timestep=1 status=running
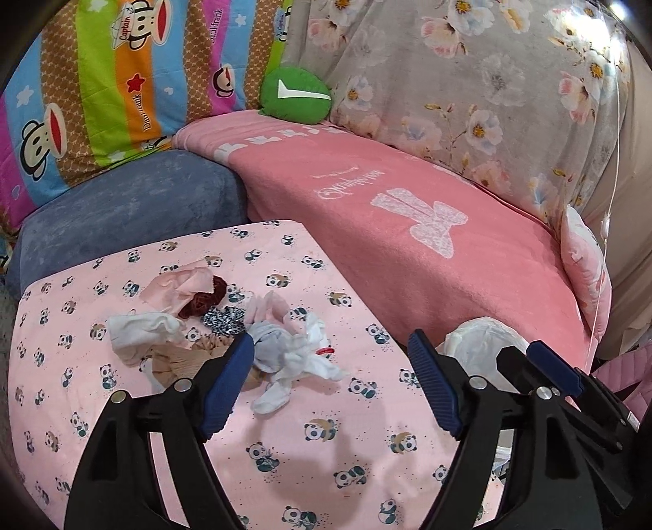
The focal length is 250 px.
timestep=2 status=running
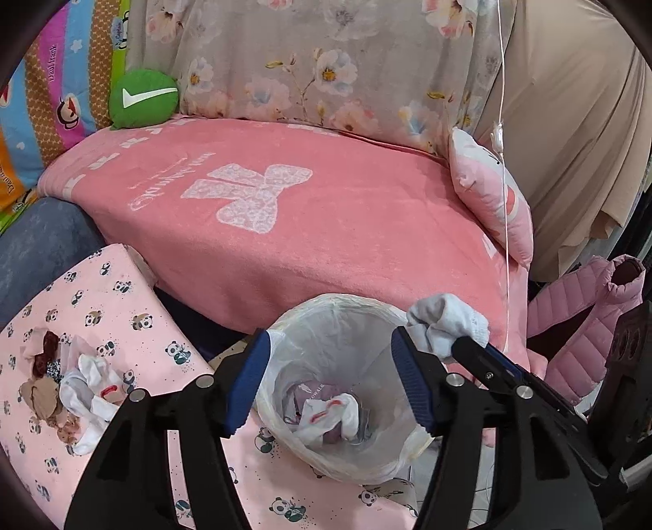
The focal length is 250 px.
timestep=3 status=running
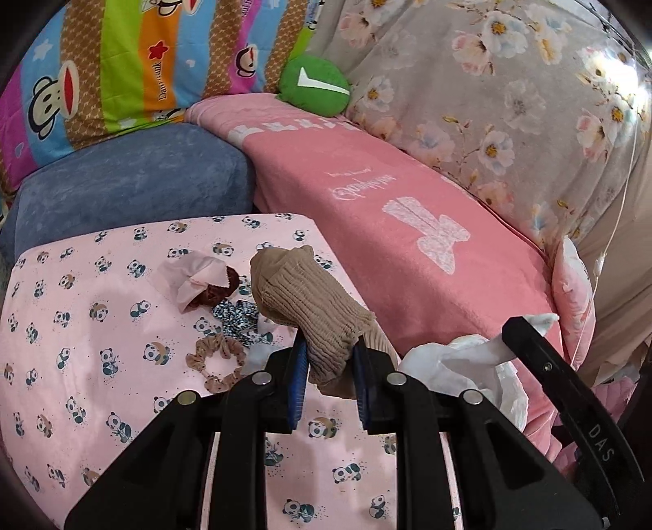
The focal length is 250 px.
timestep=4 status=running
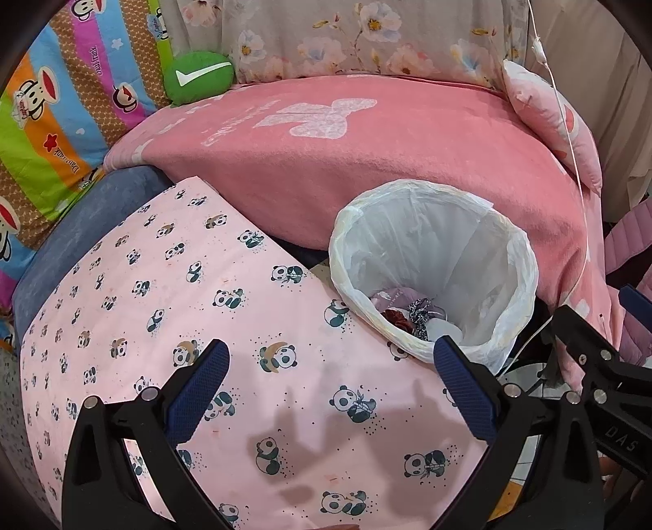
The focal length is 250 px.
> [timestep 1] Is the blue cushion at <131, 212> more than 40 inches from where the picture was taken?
No.
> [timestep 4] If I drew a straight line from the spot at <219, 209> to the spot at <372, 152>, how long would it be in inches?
They're about 9.7 inches apart.
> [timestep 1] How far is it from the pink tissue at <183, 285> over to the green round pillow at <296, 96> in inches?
Approximately 40.5 inches.
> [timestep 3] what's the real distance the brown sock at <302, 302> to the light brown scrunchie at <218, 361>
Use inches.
Roughly 8.6 inches in a straight line.
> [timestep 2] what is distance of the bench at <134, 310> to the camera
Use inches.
Approximately 10.8 inches.
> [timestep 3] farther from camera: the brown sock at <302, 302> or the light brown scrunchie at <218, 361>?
It would be the light brown scrunchie.
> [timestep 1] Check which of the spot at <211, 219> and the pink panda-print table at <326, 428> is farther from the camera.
The spot at <211, 219> lies farther out.
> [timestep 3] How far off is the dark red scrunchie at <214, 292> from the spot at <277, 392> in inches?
9.8 inches
